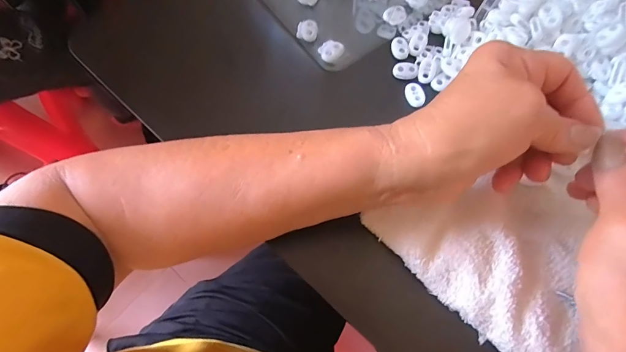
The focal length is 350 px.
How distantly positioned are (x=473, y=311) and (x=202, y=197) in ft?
0.630

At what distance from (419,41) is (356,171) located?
188 millimetres

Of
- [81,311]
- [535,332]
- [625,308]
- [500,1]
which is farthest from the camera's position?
[500,1]

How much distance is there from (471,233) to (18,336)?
0.868 ft

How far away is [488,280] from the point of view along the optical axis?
233 mm

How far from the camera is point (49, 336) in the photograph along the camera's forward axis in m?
0.168

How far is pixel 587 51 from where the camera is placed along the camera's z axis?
0.284 m

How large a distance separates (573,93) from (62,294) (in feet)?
1.010

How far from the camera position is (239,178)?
0.683ft

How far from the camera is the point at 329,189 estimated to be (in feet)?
0.663

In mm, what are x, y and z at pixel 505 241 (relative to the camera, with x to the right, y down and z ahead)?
(135, 46, 243)

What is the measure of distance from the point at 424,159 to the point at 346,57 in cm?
16.9

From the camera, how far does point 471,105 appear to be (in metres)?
0.182

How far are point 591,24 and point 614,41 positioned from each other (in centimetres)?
2.2

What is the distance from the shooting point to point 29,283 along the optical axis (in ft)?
0.532

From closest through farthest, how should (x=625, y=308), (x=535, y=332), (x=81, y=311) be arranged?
(x=625, y=308), (x=81, y=311), (x=535, y=332)

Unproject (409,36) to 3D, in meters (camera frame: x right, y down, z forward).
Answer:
(0.092, -0.132, 0.328)

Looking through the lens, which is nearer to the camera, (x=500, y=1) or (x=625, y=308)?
(x=625, y=308)

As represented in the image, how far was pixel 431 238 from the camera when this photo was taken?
0.816 ft

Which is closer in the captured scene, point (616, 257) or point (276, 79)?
point (616, 257)

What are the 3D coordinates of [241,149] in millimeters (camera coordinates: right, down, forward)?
(-45, -16, 216)

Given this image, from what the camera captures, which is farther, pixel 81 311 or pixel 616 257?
pixel 81 311

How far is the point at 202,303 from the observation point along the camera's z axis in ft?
1.357
